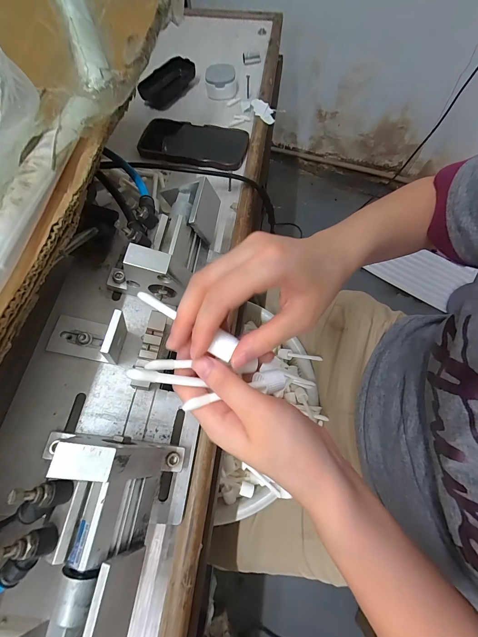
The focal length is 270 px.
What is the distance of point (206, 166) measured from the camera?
0.417m

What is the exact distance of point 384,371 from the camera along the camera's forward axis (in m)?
0.354

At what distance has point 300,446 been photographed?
15.5 cm

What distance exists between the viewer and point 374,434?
33.0 cm

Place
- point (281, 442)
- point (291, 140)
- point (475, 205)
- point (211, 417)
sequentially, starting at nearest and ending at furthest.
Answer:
1. point (281, 442)
2. point (211, 417)
3. point (475, 205)
4. point (291, 140)

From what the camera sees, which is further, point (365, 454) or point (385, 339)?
point (385, 339)

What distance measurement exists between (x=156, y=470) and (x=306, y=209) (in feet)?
4.381

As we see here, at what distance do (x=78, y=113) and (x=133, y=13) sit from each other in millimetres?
157

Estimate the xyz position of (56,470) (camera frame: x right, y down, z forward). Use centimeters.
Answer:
(-11.3, 9.4, 16.6)

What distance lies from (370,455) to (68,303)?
0.380 metres

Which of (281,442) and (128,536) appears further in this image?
(128,536)

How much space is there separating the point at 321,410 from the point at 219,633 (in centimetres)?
76.4

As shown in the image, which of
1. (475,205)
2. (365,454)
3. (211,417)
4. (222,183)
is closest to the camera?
(211,417)

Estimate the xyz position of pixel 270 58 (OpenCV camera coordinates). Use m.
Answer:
(0.062, -0.512, 0.528)

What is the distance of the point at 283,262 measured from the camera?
0.161 metres

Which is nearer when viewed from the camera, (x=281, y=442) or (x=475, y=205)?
(x=281, y=442)

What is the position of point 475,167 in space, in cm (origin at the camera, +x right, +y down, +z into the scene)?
(20.6, -13.2, 23.4)

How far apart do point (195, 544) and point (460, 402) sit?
0.253m

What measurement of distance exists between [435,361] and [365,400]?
0.123 meters

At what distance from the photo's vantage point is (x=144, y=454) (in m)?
0.198

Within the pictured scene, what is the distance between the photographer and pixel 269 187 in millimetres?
1304

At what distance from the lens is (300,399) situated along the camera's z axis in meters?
0.451

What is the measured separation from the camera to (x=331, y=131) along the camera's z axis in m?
1.235
